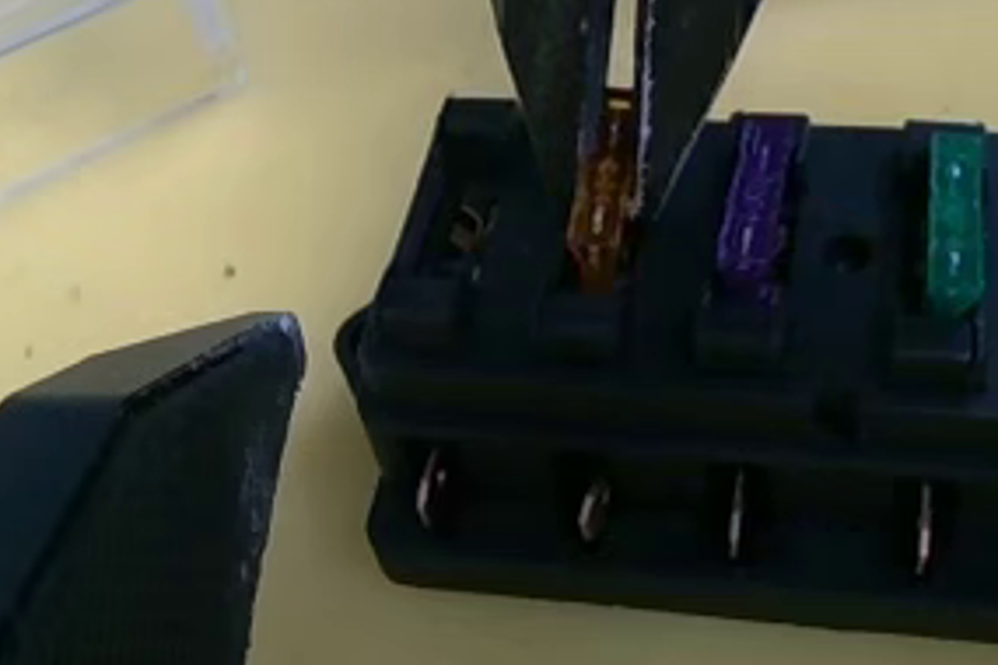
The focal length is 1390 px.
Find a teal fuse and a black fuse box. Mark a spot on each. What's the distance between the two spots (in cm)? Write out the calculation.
Teal fuse: at (957, 148), depth ~ 13.5 cm
Black fuse box: at (817, 453), depth ~ 13.3 cm
Offset in the image plane ~ 3.2 cm
Depth offset = 13.5 - 13.3 = 0.2 cm
Distance = sqrt(offset in the image plane**2 + depth offset**2) = sqrt(3.2**2 + 0.2**2) = 3.2 cm
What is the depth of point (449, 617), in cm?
14.8
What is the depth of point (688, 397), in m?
0.130
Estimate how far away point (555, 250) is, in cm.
13.9
